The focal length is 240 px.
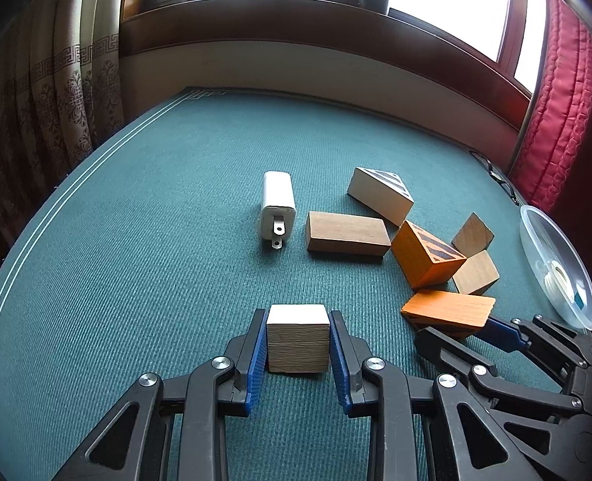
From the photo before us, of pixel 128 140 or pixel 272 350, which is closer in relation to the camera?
pixel 272 350

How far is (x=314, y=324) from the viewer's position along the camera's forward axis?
0.108m

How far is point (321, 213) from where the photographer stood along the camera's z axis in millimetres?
179

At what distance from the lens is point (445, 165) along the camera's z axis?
346 mm

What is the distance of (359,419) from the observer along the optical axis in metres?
0.098

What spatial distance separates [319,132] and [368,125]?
12.8cm

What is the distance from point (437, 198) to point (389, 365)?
250 mm

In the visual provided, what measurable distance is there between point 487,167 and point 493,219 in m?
0.263

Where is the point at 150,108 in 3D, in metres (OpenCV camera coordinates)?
(-0.372, -0.346, 0.482)

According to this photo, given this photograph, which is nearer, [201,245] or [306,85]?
[201,245]

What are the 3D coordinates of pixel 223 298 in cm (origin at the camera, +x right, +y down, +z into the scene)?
(-4.3, 3.4, 13.6)

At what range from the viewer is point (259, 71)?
43.6cm

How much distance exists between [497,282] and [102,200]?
395 mm

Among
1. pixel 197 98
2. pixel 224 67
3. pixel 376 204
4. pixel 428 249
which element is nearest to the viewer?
pixel 428 249

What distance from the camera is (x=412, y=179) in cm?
27.7

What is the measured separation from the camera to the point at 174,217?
175 mm

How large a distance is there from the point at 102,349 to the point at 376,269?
0.189 meters

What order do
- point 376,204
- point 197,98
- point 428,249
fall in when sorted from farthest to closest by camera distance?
1. point 197,98
2. point 376,204
3. point 428,249

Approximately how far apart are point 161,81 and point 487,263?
69.1 centimetres

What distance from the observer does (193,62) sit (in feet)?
1.345

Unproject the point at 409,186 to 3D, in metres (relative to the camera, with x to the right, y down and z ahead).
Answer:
(0.134, -0.065, 0.263)

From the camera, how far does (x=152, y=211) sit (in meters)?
0.176

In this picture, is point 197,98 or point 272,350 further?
point 197,98
